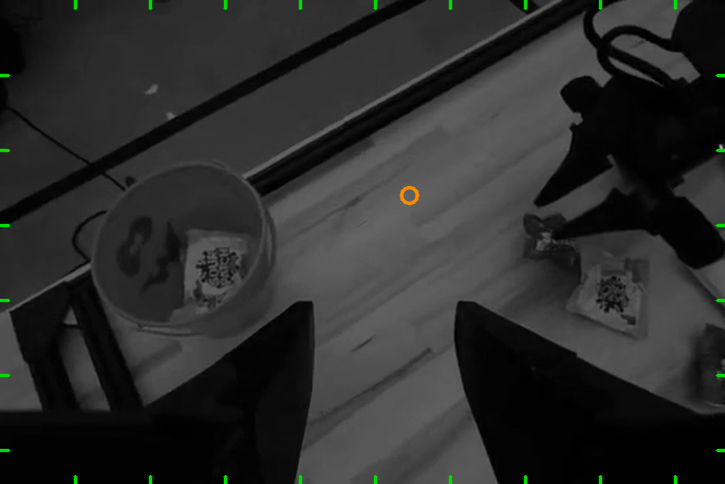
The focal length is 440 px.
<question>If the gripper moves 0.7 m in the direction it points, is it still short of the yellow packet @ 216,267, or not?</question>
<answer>No.</answer>
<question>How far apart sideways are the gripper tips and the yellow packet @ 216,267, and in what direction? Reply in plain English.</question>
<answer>Laterally, the yellow packet @ 216,267 lies away from the gripper tips by 0.138 m to the left.</answer>
